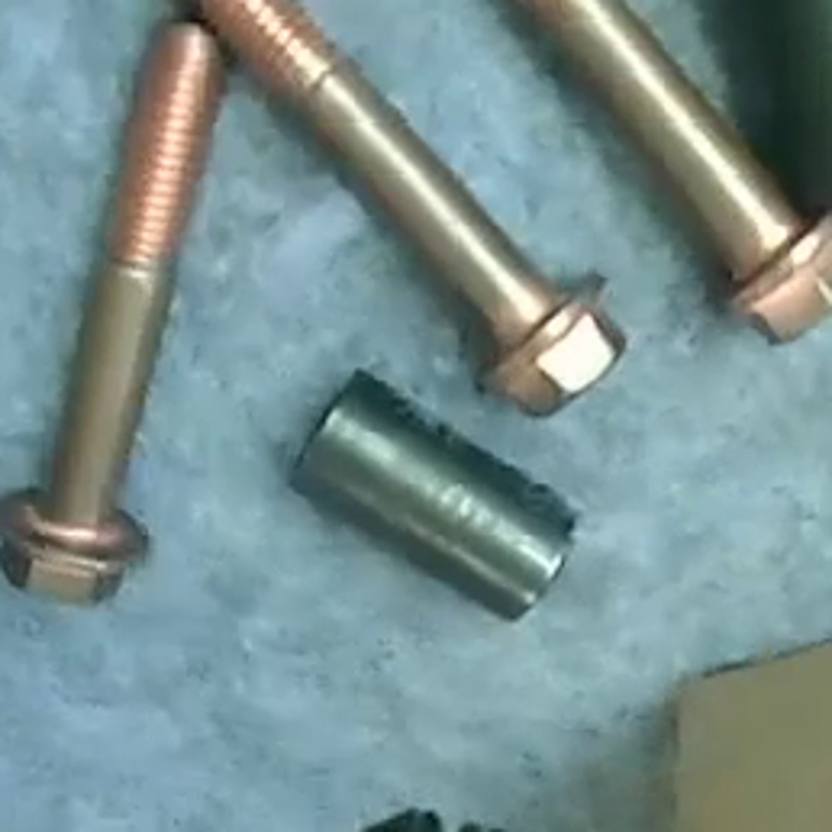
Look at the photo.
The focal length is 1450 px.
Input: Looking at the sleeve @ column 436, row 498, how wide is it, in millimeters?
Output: 16 millimeters
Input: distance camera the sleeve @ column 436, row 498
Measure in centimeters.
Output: Around 18 centimeters.
